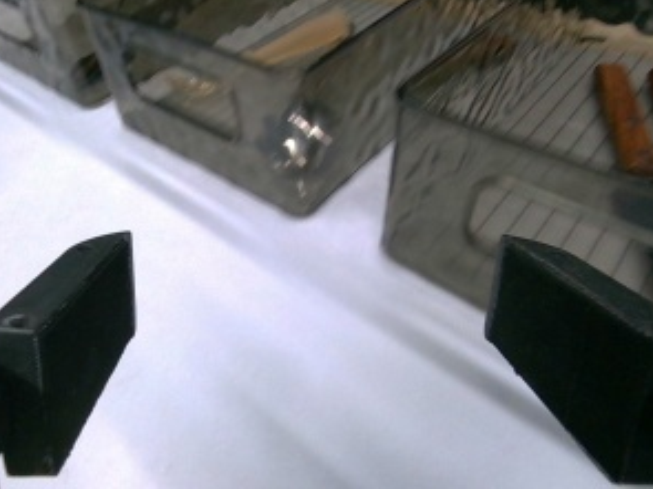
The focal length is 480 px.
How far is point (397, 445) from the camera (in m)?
0.155
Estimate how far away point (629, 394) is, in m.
0.065
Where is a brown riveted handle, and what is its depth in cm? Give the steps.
Location: (640, 160)
Endpoints: (608, 129), (641, 115)
Span in the image = sqrt((641 - 608)^2 + (129 - 115)^2) = 36 px
Actual span: about 1.8 cm
Depth = focal length * actual span / span in the image = 480 * 1.8 / 36 = 24.0 cm
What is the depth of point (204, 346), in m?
0.188
